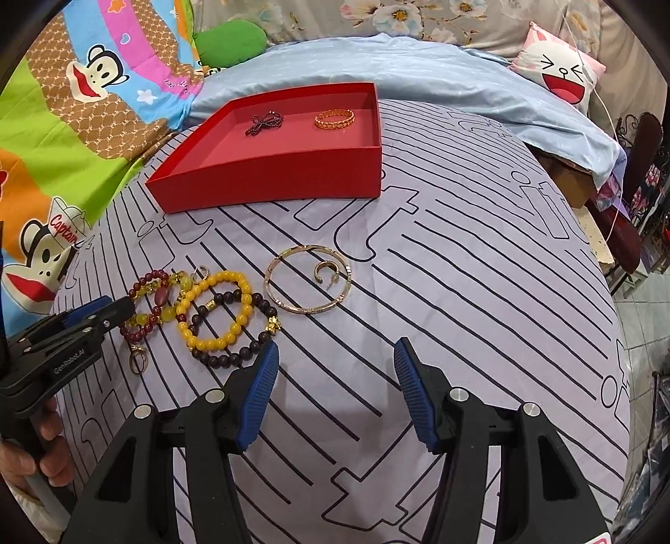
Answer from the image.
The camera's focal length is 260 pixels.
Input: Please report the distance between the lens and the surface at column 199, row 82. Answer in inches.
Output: 20.6 inches
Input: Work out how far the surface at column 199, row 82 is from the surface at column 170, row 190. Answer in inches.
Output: 25.2 inches
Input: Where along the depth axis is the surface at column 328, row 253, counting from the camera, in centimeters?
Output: 19.0 centimeters
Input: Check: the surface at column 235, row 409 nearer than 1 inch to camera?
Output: Nope
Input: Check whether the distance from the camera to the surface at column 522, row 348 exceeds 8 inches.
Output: Nope
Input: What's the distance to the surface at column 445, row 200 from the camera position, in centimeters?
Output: 20.9 centimeters
